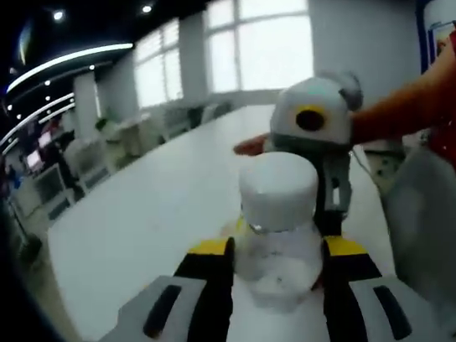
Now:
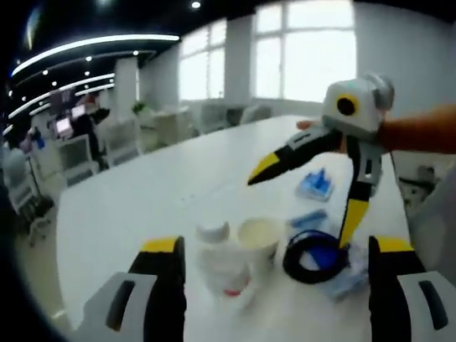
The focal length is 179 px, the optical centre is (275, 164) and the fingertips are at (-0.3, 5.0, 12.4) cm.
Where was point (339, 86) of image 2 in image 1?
[298, 96]
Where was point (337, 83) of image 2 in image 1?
[294, 89]
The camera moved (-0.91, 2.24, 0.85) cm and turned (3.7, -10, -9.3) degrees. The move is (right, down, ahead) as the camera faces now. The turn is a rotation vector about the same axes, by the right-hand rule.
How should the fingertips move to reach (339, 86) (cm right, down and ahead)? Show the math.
In image 1: (298, 96)
Lens distortion: too large to triangulate
Depth by eye: about 17.2 cm
Right of the camera: about 7.0 cm
Down from the camera: about -8.4 cm
From the fingertips = (right, down, depth) - fingertips = (7.0, -8.4, 17.2) - (-0.3, 5.0, 12.4) = (7.3, -13.4, 4.8) cm
If I closed now, would that point be between the fingertips? no
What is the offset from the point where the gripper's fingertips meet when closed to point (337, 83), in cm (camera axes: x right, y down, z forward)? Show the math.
In image 1: (294, 89)
Lens distortion: too large to triangulate
Depth by eye: about 17.5 cm
Right of the camera: about 6.9 cm
Down from the camera: about -8.9 cm
From the fingertips = (right, down, depth) - fingertips = (6.9, -8.9, 17.5) - (-0.3, 5.0, 12.4) = (7.2, -13.9, 5.1) cm
If I closed now, would that point be between the fingertips? no
